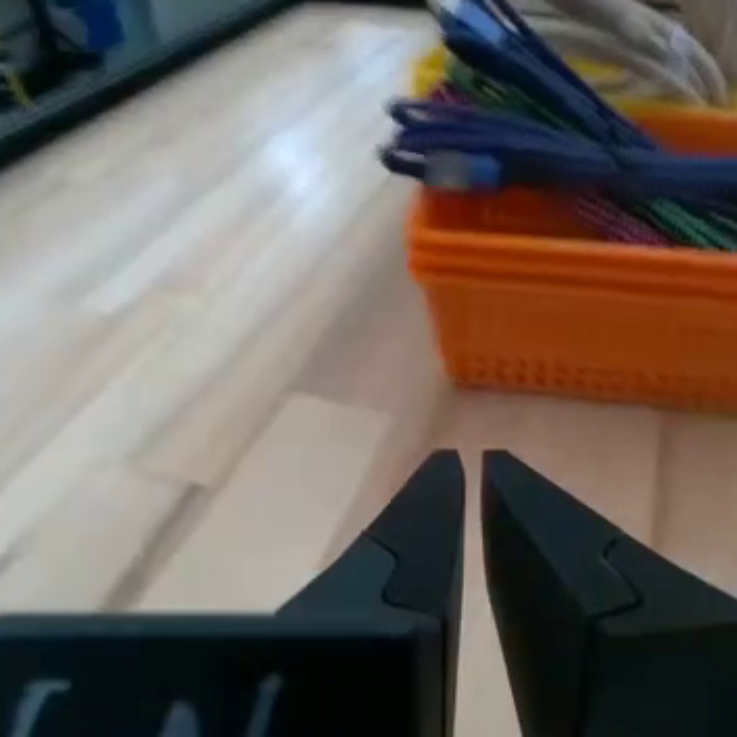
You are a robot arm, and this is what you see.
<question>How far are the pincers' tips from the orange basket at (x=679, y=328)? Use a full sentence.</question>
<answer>The gap from the gripper tips to the orange basket at (x=679, y=328) is around 0.134 meters.</answer>
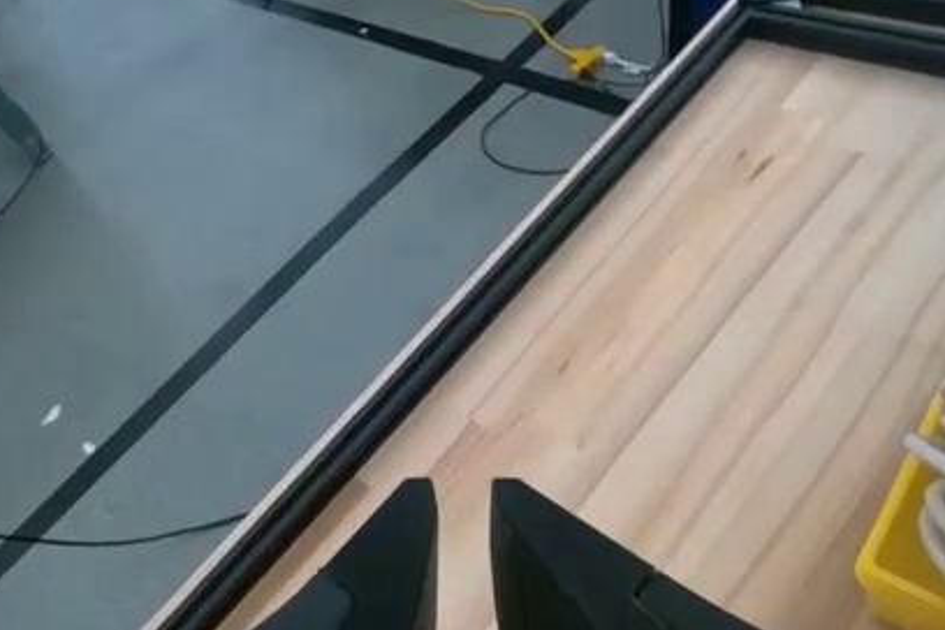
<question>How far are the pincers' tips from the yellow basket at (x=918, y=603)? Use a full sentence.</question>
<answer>The gap from the gripper tips to the yellow basket is around 0.305 meters.</answer>
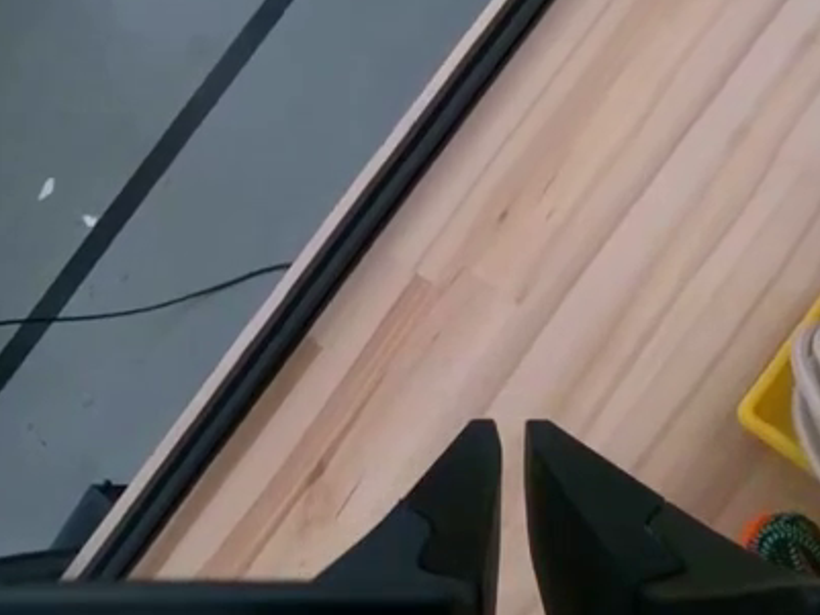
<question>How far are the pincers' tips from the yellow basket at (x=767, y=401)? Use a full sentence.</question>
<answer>The gap from the gripper tips to the yellow basket is around 0.282 meters.</answer>
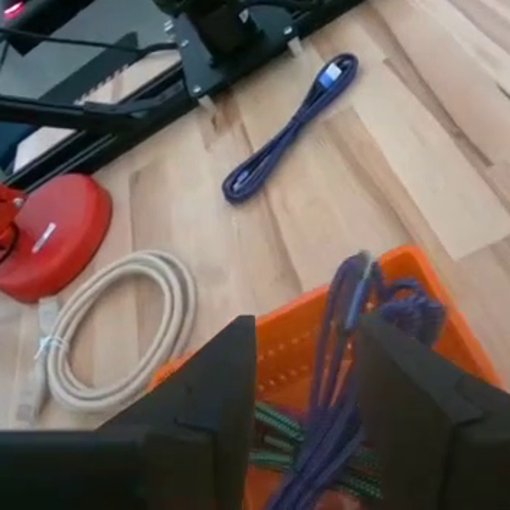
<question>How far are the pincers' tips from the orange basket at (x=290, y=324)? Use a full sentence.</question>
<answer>The gap from the gripper tips to the orange basket is around 0.127 meters.</answer>
